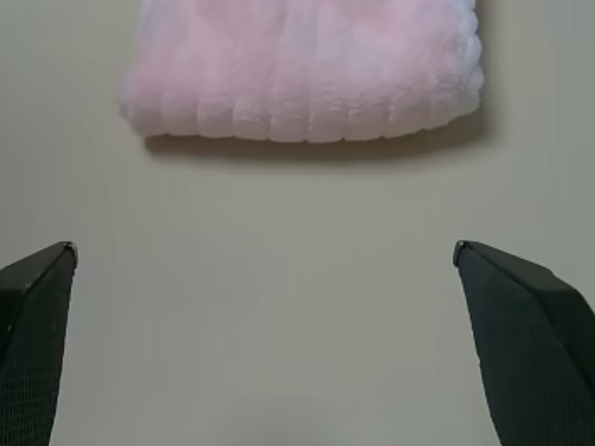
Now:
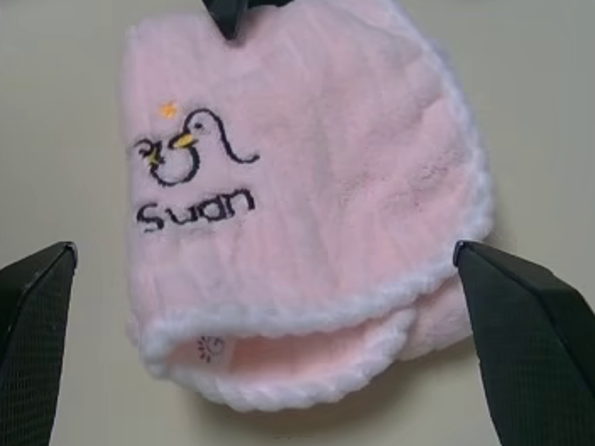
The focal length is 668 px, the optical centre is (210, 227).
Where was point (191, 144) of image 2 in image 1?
moved
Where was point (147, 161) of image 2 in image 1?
moved
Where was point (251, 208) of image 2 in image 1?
moved
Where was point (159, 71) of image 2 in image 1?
moved
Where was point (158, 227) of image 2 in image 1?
moved
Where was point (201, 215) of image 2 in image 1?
moved
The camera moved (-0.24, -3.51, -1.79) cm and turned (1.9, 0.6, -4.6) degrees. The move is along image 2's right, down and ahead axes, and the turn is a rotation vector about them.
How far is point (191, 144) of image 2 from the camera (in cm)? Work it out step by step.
Match in image 1: it moved, so can't triangulate
Depth ≈ 25.0 cm
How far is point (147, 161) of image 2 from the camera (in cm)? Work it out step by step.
Match in image 1: it moved, so can't triangulate
Depth ≈ 25.0 cm
